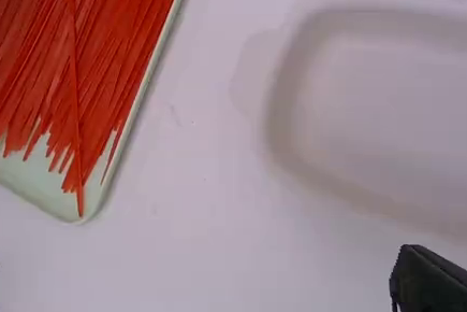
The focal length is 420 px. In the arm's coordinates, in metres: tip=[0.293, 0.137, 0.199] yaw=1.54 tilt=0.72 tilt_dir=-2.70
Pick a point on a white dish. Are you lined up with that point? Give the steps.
White dish: at (406, 124)
Going straight down, the gripper lands at: (314, 215)
Offset right in the picture ≈ 0.066 m
Offset up in the picture ≈ 0.063 m
Picture right, in the arm's axes = (cos(yaw), sin(yaw)) = (cos(1.54), sin(1.54)) = (0.031, 1.000)
Picture up, in the arm's axes = (-sin(yaw), cos(yaw)) = (-1.000, 0.031)
Move = offset right × picture right + offset up × picture up = 0.066 × (0.031, 1.000) + 0.063 × (-1.000, 0.031) = (-0.061, 0.068) m
Goal = tip + move = (0.293, 0.137) + (-0.061, 0.068) = (0.232, 0.205) m
Length of the move = √((-0.061)² + 0.068²) = 0.091 m
Lined up (within 0.02 m)? 0.091 ≥ 0.02, so no
